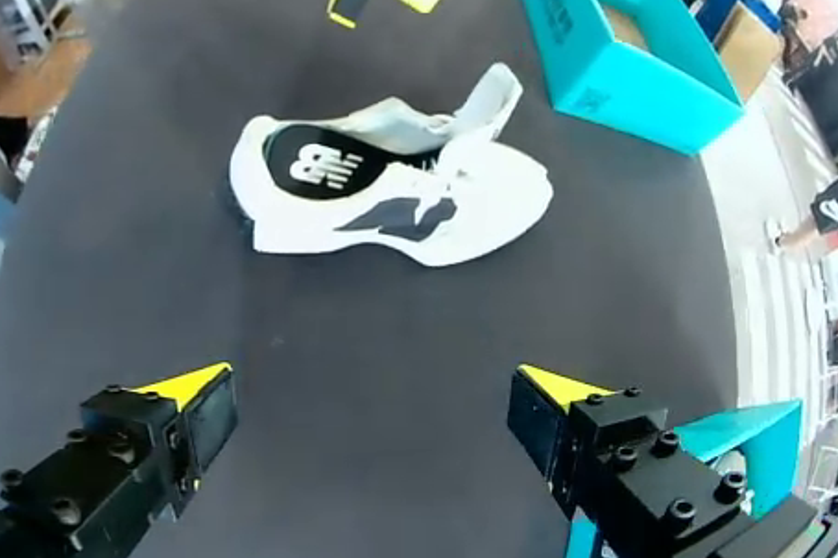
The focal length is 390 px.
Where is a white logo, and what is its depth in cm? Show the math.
Location: (318, 165)
Edge pixels: (298, 160), (351, 173)
Apparent span = √((351 - 298)² + (173 - 160)²) = 55 px
Real span ≈ 4.3 cm
Depth = focal length · real span / apparent span = 390 · 4.3 / 55 = 30.5 cm
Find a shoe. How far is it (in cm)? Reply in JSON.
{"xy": [399, 178], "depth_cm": 26.3}
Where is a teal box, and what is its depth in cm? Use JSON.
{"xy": [670, 95], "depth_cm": 37.3}
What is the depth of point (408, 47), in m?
0.457
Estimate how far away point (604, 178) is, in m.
0.427
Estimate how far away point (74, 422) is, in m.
0.252
